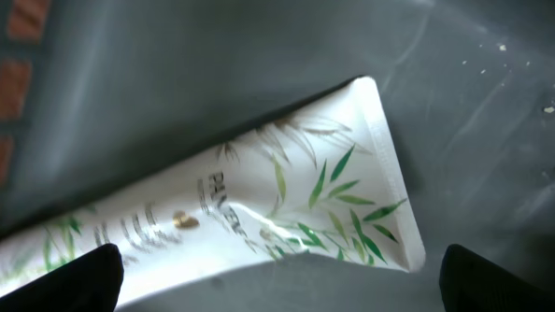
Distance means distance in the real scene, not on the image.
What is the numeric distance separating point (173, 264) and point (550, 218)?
15.6 centimetres

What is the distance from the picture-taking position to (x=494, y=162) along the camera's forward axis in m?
0.12

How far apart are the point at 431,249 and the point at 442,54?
0.272 feet

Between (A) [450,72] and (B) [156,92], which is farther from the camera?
(B) [156,92]

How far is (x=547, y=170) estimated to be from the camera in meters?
0.12

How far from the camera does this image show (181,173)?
0.406ft

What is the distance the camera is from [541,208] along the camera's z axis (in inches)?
4.83

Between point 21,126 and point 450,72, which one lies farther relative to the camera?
point 21,126

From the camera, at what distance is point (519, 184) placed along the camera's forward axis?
0.401 feet

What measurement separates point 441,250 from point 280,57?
109 millimetres

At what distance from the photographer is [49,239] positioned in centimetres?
12.9

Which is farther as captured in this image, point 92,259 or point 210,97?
point 210,97

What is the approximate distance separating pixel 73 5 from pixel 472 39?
161mm

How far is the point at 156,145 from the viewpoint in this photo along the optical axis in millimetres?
145

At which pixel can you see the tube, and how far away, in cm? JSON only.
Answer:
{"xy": [256, 219], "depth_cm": 11.3}

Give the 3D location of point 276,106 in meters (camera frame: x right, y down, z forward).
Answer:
(-0.001, -0.021, 0.131)

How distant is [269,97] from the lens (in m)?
0.13

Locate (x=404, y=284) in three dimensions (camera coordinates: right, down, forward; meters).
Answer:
(0.059, 0.060, 0.141)
